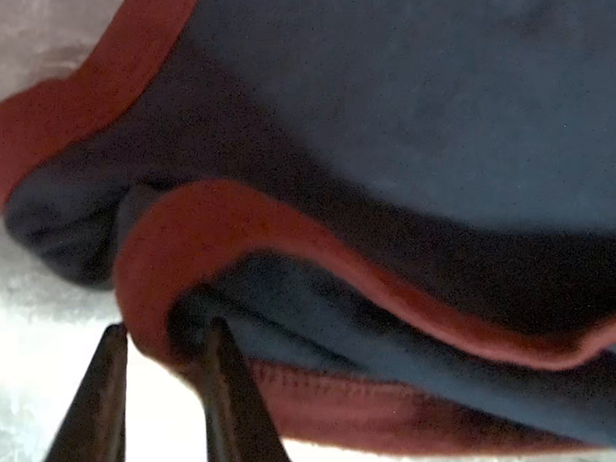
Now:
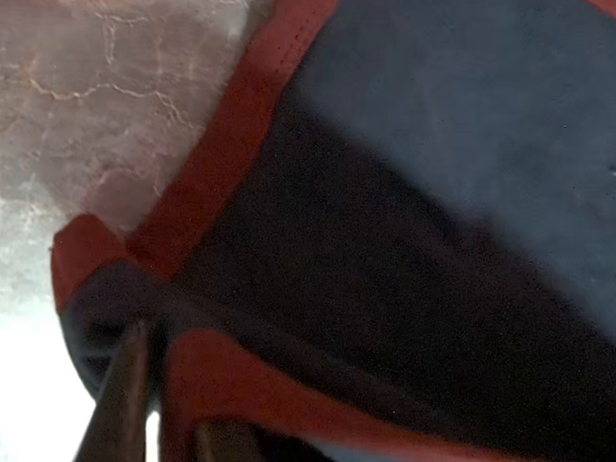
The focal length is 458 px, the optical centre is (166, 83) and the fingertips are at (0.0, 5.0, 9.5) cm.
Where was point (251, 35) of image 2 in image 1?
out of view
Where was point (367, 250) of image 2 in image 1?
[385, 31]
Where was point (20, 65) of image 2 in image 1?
out of view
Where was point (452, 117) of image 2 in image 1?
out of view
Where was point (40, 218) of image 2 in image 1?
out of view
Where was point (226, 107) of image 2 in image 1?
out of view
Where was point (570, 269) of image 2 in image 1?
out of view
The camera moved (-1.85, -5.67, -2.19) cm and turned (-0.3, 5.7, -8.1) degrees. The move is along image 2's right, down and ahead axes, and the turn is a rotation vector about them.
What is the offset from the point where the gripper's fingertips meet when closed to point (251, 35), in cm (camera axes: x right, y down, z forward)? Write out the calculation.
Match in image 1: out of view, so can't triangulate
Estimated depth ≈ 14.4 cm
Right of the camera = (x - centre x) · depth / focal length = (251 - 166) · 14.4 / 458 = 2.7 cm
Down from the camera = (y - centre y) · depth / focal length = (35 - 83) · 14.4 / 458 = -1.5 cm
From the fingertips = (right, down, depth) - fingertips = (2.7, -1.5, 14.4) - (0.0, 5.0, 9.5) = (2.7, -6.5, 4.9) cm
Between the fingers? no
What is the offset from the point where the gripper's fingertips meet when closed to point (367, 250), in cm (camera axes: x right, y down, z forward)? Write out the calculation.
Match in image 1: (385, 31)
Lens distortion: small
Corrected for the turn = (385, 31) rotated by (0.3, -5.7, 8.1) degrees = (337, 58)
Shift in y = 58 - 250 = -192 px
Pixels from centre = 58 - 83 = -25 px
Depth = (focal length · move down - pixels from centre · move ahead) / shift = (458 · (-5.67) - (-25) · (-2.19)) / (-192) = (-2596.86 - 54.75) / (-192) = -2651.61 / (-192) = 13.8 cm
Right of the camera ≈ 6.1 cm
Down from the camera ≈ 4.7 cm
From the fingertips = (right, down, depth) - fingertips = (6.1, 4.7, 13.8) - (0.0, 5.0, 9.5) = (6.1, -0.3, 4.3) cm
Between the fingers? no
